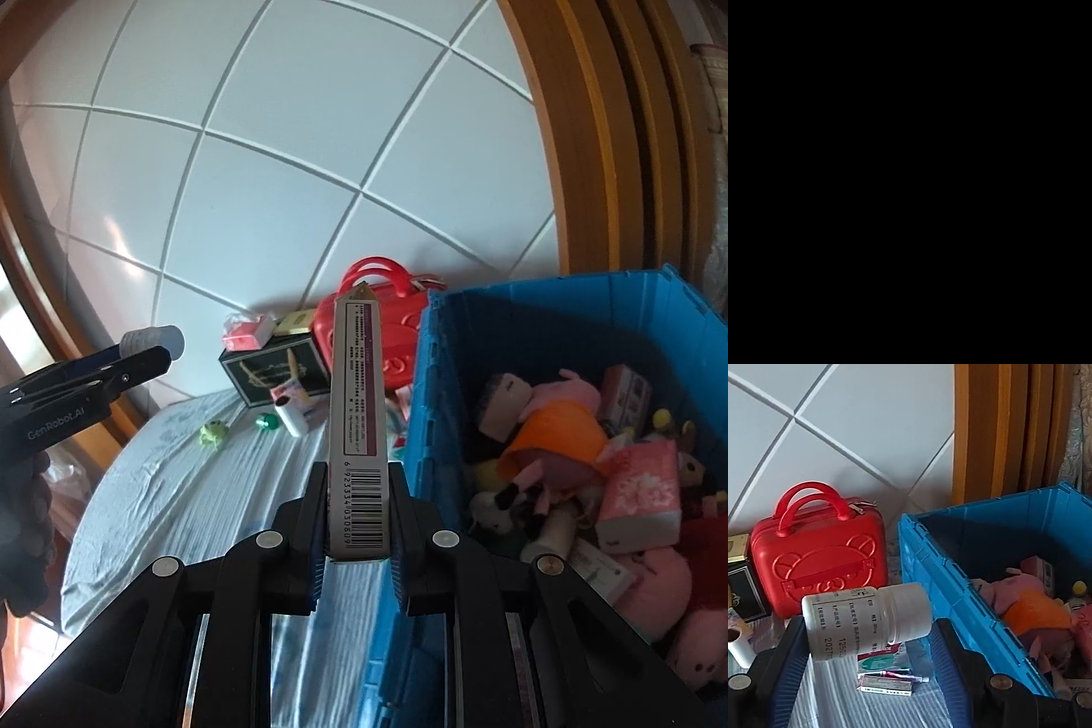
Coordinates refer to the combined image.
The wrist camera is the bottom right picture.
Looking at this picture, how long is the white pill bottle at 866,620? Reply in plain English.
Looks like 4.9 centimeters.
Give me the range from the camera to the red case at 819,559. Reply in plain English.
It's roughly 63.7 centimeters from the lens.
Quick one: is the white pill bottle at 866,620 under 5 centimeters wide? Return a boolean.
True
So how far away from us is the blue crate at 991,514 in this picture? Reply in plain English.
I'd estimate 54.5 centimeters.
